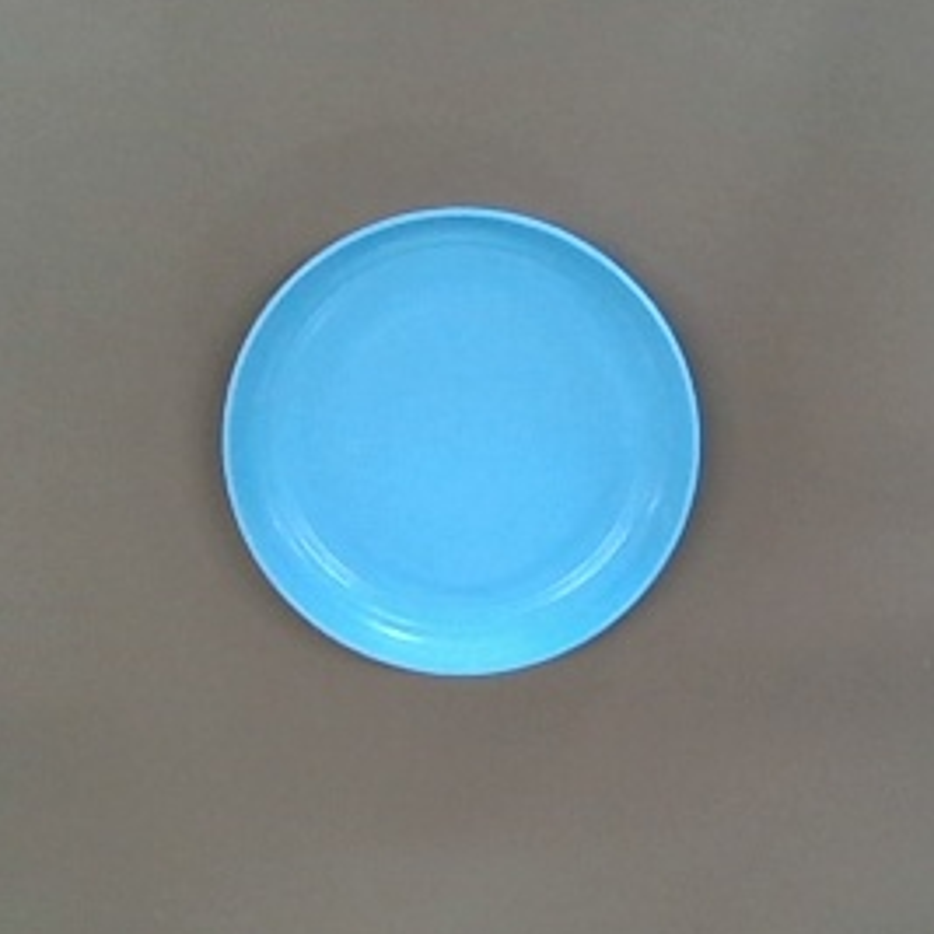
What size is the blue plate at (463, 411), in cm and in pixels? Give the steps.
Actual size: about 20.1 cm
Edge pixels: (225, 442), (697, 442)
Size in pixels = 697 - 225 = 472 px
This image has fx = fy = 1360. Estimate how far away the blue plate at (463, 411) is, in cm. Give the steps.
Distance = focal length * actual size / size in pixels = 1360 * 20.1 / 472 = 57.9 cm
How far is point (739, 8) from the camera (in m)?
0.55
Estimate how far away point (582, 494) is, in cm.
59.3
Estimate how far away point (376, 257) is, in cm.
56.3
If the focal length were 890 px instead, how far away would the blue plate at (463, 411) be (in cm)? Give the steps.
Distance = focal length * actual size / size in pixels = 890 * 20.1 / 472 = 37.9 cm
